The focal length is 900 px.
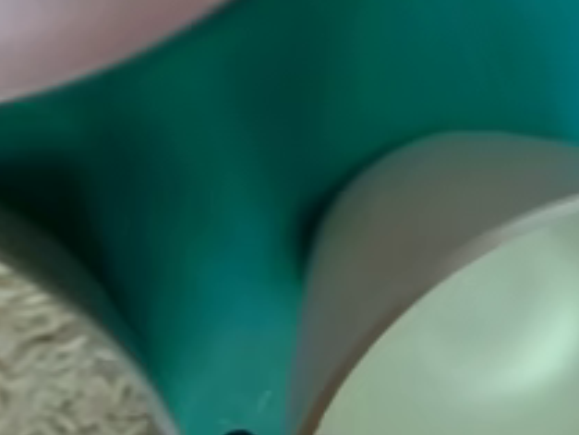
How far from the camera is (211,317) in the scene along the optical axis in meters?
0.173

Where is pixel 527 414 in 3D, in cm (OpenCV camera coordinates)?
(4.2, 3.5, 16.1)

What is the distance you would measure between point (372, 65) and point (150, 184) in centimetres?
4.5

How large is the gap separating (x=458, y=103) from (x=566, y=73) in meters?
0.021

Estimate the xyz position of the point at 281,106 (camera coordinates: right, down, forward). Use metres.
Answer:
(-0.002, -0.020, 0.161)

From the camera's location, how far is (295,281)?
0.172 m

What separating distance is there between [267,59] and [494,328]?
0.208 feet

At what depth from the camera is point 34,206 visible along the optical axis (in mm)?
162

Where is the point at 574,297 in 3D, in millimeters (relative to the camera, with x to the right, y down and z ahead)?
(50, 14, 160)

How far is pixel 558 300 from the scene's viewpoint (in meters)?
0.161

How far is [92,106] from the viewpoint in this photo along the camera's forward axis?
0.157 meters

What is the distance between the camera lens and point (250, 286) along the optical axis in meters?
0.171

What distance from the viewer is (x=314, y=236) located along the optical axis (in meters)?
0.169

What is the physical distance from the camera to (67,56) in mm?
135

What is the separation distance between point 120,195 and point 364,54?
5.1cm

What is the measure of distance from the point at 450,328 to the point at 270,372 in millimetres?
37

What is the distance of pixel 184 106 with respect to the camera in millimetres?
159

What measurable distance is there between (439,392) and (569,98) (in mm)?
59
